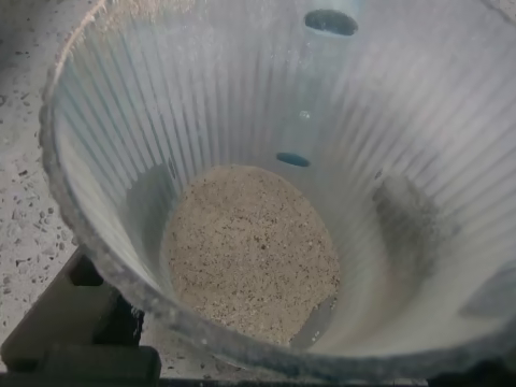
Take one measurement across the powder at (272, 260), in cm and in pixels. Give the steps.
True size ≈ 7.9 cm
Edges: (173, 215), (336, 289)
Size in pixels = sqrt((336 - 173)^2 + (289 - 215)^2) = 179 px
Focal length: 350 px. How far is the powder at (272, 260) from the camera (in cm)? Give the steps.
Distance from the camera = focal length * true size / size in pixels = 350 * 7.9 / 179 = 15.4 cm
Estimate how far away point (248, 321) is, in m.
0.144
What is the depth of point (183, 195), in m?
0.160
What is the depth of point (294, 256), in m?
0.155
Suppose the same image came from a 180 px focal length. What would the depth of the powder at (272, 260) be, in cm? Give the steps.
Distance from the camera = focal length * true size / size in pixels = 180 * 7.9 / 179 = 7.9 cm
